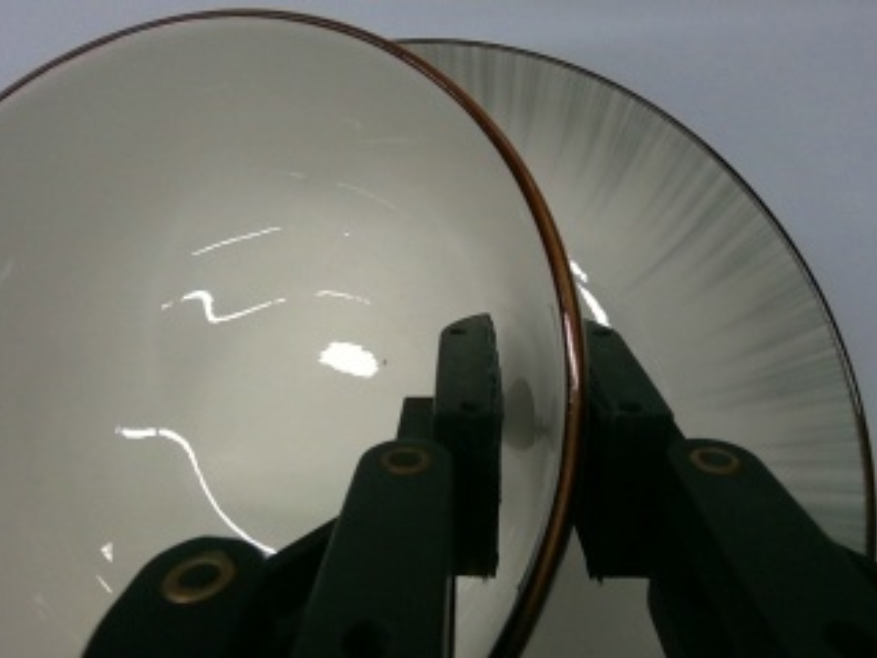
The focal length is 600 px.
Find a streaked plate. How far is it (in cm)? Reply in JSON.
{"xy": [719, 261], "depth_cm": 12.1}
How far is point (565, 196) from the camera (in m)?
0.136
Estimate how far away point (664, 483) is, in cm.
6.8
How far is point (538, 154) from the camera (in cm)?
13.5
